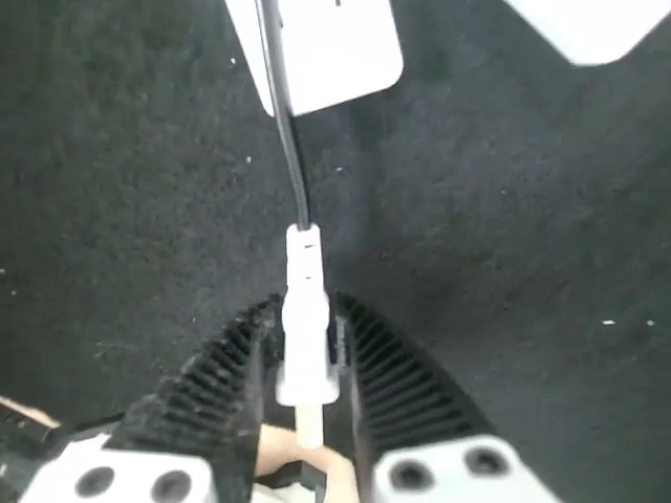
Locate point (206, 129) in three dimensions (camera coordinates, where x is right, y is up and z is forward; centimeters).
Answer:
(-3.1, 2.9, 12.1)

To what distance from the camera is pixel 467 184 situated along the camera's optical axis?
0.412 feet

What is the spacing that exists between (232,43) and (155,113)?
0.026 m

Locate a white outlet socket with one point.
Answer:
[326,53]

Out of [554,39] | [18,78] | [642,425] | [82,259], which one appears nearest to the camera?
[554,39]

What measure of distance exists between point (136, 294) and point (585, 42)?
0.429ft

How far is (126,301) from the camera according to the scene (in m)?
0.145

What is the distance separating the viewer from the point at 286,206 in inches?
5.11

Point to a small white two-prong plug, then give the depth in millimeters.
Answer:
(306, 261), 117 millimeters

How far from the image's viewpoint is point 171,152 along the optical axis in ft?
0.406

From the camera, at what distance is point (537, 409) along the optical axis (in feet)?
0.526

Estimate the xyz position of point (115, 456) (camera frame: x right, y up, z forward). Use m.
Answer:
(-0.035, -0.035, 0.079)

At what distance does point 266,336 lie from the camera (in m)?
0.115

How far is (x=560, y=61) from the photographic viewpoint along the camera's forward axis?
0.367 ft

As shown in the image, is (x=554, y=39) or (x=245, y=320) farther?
(x=245, y=320)

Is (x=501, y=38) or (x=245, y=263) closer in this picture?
(x=501, y=38)

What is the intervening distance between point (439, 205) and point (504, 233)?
2.0cm

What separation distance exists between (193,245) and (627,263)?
0.403 ft

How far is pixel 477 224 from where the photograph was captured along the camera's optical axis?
131mm
